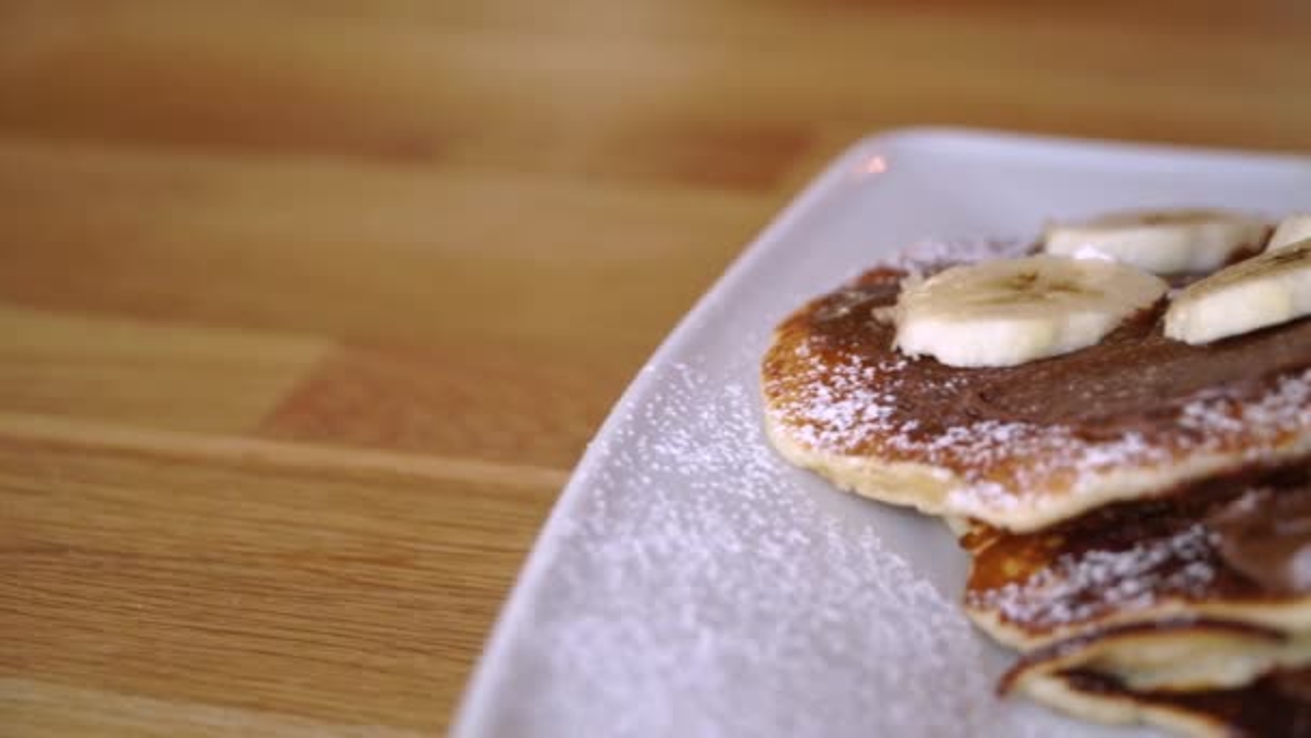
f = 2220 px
The length of the banana slice at (1018, 309) is about 0.03 meters.
